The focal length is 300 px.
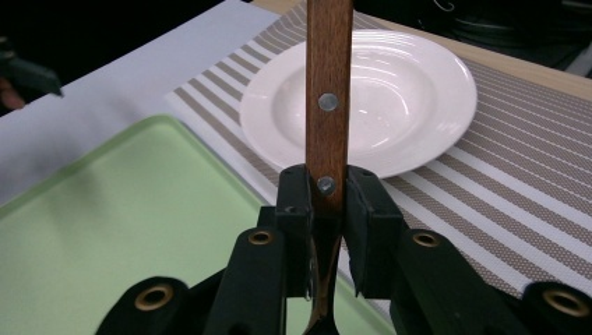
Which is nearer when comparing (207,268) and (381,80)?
(207,268)

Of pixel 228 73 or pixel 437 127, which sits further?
pixel 228 73

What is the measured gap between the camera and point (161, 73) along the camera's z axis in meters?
0.43

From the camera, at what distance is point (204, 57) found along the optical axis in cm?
43.5

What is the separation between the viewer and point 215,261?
0.764 feet

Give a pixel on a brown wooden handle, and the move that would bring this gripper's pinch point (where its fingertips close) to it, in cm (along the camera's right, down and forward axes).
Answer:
(328, 90), offset (0.0, -3.0, -2.9)

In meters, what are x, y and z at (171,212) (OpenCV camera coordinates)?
(-0.111, 0.040, 0.270)

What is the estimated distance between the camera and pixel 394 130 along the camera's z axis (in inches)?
10.77

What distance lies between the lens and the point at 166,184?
29.2cm

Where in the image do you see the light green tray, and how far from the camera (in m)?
(104, 231), 0.272 m

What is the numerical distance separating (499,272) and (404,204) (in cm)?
7.4

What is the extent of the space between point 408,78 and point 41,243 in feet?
1.25

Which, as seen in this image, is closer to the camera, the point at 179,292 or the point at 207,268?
the point at 179,292

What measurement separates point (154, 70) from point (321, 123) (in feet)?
1.42

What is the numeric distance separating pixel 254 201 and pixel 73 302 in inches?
6.34

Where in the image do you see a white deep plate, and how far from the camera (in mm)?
[363,98], 308 mm

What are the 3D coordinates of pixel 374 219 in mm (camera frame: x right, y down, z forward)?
(19, 12, 70)

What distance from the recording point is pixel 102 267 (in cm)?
24.9

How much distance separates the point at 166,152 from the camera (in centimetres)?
32.0

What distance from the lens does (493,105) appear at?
28.1 centimetres
